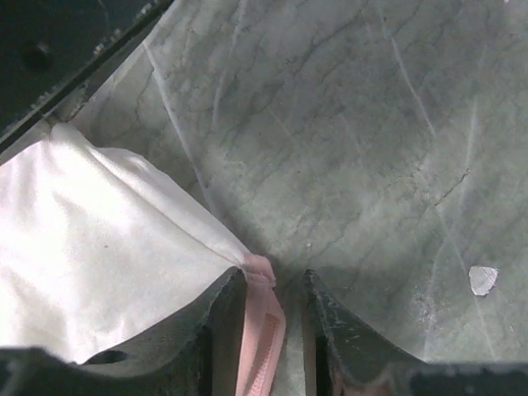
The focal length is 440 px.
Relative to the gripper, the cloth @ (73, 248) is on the left.
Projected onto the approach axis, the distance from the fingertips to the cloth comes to 0.013 m.
